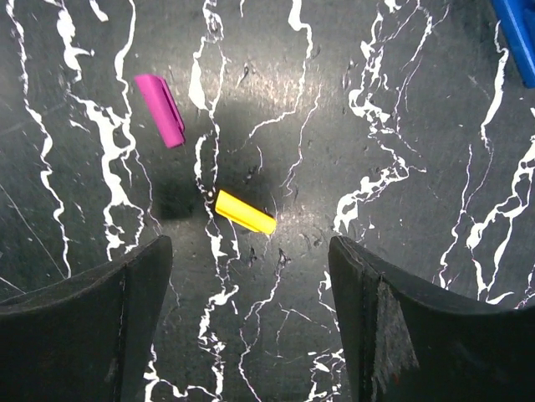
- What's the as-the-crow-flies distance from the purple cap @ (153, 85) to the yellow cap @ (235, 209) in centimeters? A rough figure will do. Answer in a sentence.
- A string stretched from the purple cap @ (153, 85) to the yellow cap @ (235, 209) would measure 8 cm.
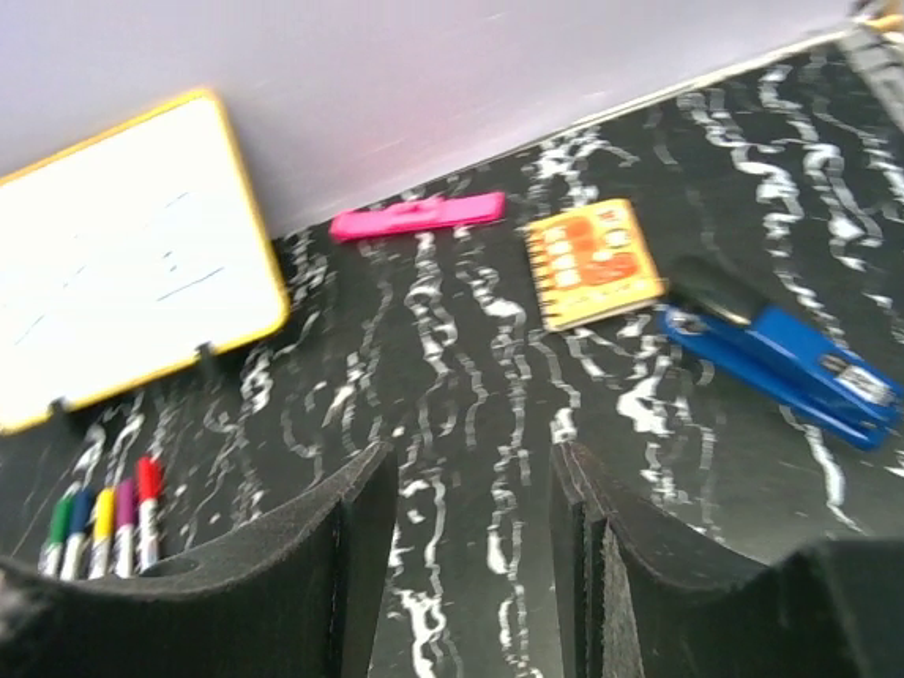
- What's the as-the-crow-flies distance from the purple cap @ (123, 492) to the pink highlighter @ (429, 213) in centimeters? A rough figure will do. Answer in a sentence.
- A string stretched from the purple cap @ (123, 492) to the pink highlighter @ (429, 213) would measure 34 cm.
